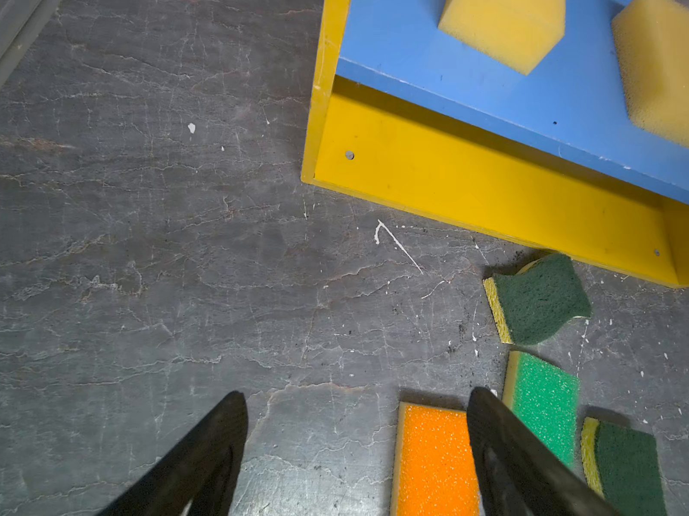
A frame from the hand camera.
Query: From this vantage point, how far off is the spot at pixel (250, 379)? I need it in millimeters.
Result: 242 millimeters
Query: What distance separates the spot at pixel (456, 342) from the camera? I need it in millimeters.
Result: 285 millimeters
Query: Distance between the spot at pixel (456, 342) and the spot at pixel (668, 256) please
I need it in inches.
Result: 13 inches
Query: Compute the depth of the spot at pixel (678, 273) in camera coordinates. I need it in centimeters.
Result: 36 centimeters
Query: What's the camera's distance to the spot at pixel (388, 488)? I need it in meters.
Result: 0.24 meters
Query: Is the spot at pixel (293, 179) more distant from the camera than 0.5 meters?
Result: No
